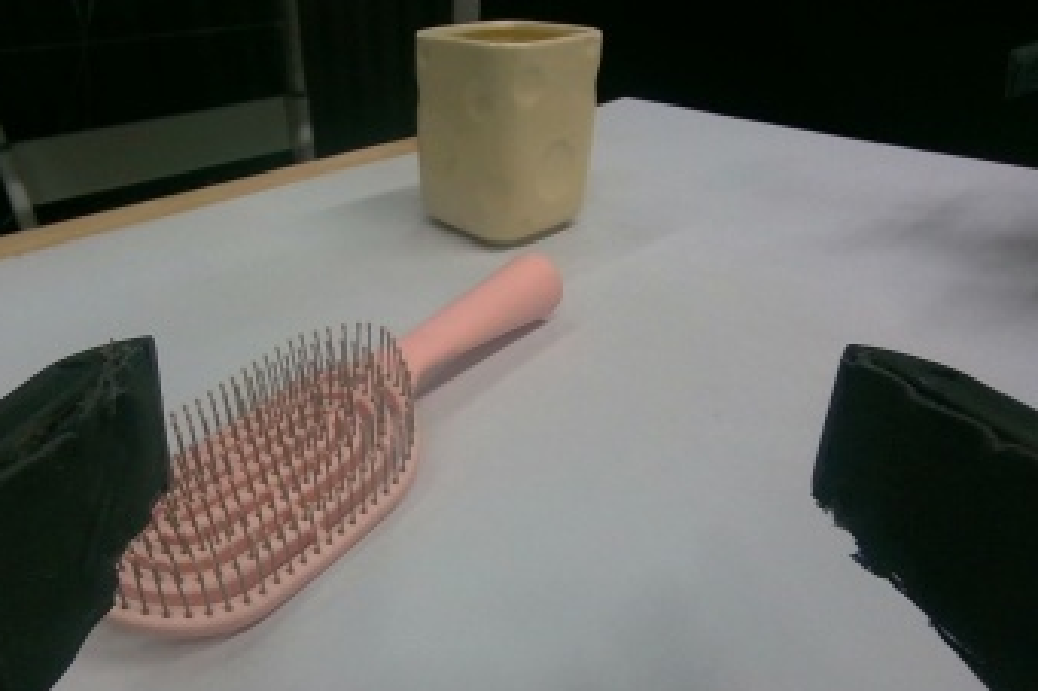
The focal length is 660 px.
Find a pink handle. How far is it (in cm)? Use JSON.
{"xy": [515, 296], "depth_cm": 28.4}
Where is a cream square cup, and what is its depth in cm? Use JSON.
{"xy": [506, 74], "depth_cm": 32.6}
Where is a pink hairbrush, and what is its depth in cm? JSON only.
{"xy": [296, 445], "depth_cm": 21.5}
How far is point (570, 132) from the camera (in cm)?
36.5
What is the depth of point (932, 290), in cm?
33.2
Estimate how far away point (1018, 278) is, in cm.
34.1
